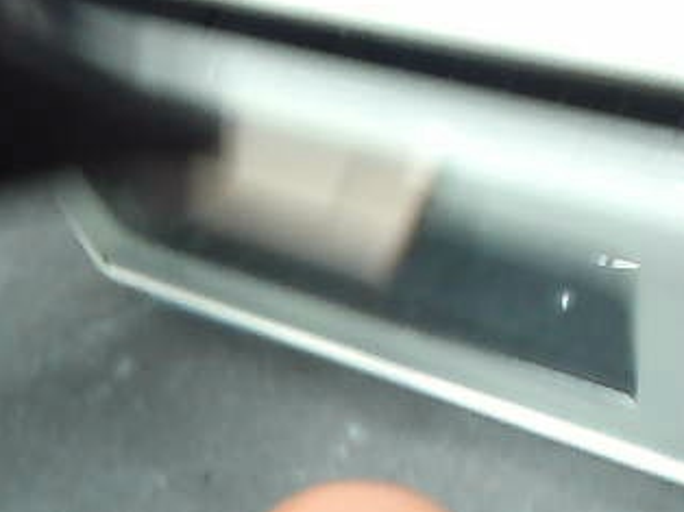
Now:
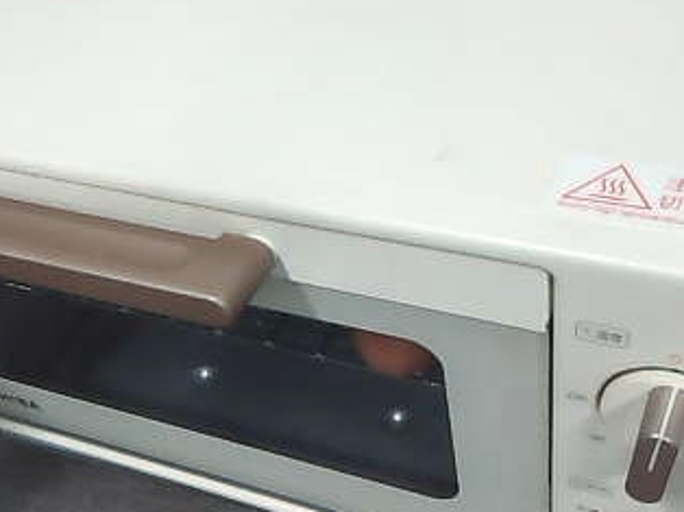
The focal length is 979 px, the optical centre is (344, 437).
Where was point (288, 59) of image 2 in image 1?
out of view
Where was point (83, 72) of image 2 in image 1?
out of view
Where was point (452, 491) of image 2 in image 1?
[638, 380]
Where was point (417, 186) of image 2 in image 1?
[666, 16]
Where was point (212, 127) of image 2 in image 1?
out of view
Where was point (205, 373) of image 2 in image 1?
hidden
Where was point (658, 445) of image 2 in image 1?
out of view
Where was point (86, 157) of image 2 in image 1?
out of view
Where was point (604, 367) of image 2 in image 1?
out of view
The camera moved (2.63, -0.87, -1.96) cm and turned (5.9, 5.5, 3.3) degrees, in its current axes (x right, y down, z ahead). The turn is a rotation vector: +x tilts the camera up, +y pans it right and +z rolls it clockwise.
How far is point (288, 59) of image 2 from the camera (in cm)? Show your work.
Same point in image 1: out of view, so can't triangulate
Depth by eye ≈ 29.7 cm
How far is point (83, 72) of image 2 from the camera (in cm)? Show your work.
Same point in image 1: out of view, so can't triangulate
Depth by eye ≈ 31.0 cm
